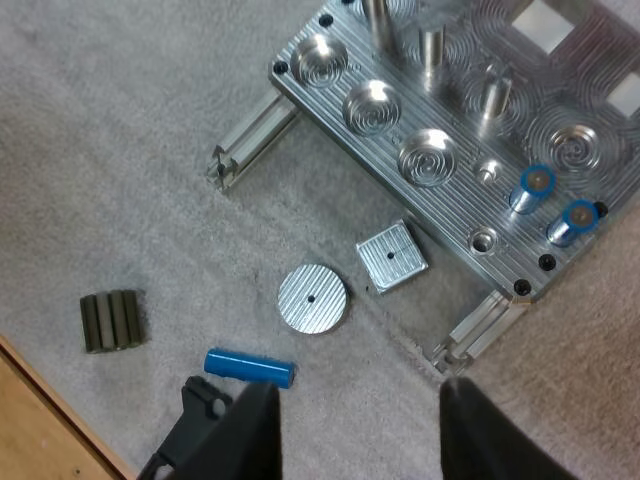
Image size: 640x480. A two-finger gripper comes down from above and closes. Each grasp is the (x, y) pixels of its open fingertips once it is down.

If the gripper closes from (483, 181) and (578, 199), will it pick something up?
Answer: No

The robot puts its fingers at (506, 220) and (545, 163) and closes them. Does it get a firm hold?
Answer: Yes

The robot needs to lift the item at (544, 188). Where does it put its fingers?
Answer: [[490, 219], [568, 167]]

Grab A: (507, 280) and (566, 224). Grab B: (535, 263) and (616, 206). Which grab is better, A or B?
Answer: B

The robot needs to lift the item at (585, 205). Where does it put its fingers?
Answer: [[538, 252], [596, 197]]

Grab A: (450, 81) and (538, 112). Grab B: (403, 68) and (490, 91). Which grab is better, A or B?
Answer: A

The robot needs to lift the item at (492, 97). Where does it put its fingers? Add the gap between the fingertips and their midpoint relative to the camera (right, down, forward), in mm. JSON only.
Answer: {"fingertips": [[477, 129], [509, 67]], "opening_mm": 45, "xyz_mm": [106, -97, 390]}

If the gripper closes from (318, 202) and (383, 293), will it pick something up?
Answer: No

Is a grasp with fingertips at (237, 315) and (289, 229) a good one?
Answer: No

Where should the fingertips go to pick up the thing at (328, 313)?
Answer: [[297, 344], [336, 257]]

